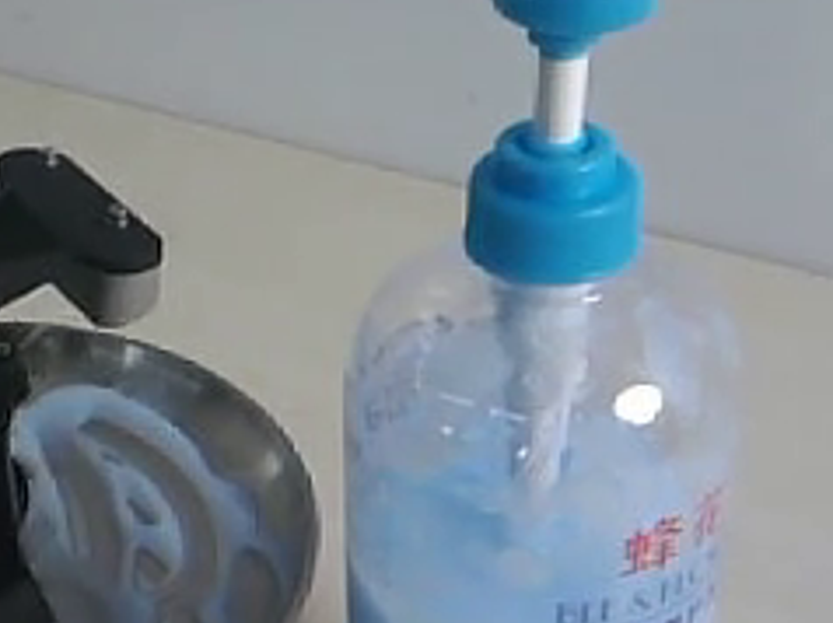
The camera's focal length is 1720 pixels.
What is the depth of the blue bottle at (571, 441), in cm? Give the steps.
Physical span ≈ 8.5 cm
Endpoints: (346, 418), (729, 458)
Span in the image = √((729 - 346)² + (458 - 418)²) = 385 px
Depth = focal length × physical span / span in the image = 1720 × 8.5 / 385 = 38.0 cm
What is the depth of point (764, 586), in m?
0.57
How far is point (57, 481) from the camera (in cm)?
63.3
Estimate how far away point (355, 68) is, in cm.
80.4
